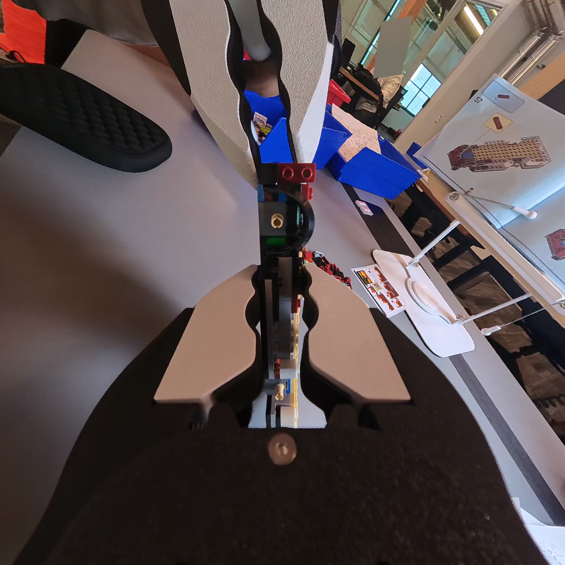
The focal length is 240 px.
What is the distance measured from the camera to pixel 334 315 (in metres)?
0.091

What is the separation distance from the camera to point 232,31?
4.35 inches

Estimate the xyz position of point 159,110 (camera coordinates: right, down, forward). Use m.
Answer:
(-0.208, -0.292, 0.401)

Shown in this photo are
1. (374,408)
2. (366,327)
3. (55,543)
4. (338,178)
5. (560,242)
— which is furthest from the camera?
(338,178)

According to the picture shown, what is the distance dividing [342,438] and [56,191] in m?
0.311

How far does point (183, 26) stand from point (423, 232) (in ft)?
10.672

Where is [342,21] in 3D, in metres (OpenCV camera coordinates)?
(1.263, -5.513, 4.998)

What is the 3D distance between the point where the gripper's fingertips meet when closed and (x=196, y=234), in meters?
0.176

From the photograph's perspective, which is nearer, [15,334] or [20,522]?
[20,522]

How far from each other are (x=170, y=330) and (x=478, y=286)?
4.051 metres

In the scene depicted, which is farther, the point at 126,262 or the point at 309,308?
the point at 126,262

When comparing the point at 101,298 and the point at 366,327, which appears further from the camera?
the point at 101,298

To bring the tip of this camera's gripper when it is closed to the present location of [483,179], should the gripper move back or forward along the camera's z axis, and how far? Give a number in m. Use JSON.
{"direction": "forward", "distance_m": 0.191}

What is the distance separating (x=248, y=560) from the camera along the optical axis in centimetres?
3.7

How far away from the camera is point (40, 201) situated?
21.2 centimetres

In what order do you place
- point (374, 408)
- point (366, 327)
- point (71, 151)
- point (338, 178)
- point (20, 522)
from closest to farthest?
point (374, 408) < point (366, 327) < point (20, 522) < point (71, 151) < point (338, 178)

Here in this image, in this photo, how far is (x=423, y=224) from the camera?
3.015 meters

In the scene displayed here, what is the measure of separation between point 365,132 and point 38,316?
2.800 ft

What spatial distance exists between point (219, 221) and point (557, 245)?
16.66 inches

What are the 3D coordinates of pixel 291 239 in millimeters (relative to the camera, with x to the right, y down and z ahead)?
(4, -20, 111)

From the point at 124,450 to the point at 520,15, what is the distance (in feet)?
19.915

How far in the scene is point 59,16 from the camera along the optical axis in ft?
0.793

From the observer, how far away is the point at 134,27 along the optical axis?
8.73 inches

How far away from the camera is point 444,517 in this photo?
1.61 inches

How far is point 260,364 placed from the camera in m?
0.073

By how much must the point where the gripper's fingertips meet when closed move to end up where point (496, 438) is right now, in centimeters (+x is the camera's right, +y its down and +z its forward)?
(29.6, 22.4, 18.4)

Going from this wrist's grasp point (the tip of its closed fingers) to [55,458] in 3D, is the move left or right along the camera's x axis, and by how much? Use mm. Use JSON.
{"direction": "left", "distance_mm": 126}
